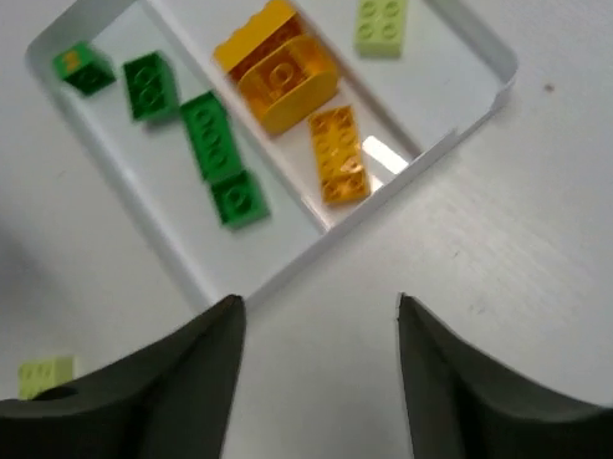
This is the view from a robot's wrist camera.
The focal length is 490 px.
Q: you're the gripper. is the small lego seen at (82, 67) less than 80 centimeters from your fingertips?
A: yes
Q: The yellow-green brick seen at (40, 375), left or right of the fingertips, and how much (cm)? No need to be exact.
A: 22 centimeters to the left
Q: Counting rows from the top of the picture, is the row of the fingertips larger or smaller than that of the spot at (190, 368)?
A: smaller
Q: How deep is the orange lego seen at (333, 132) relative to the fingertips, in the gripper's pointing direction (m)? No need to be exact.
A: around 0.19 meters
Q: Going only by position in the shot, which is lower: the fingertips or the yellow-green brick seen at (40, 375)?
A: the yellow-green brick seen at (40, 375)
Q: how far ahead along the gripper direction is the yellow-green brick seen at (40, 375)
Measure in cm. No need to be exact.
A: around 7 centimeters
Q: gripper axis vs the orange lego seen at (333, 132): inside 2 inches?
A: no
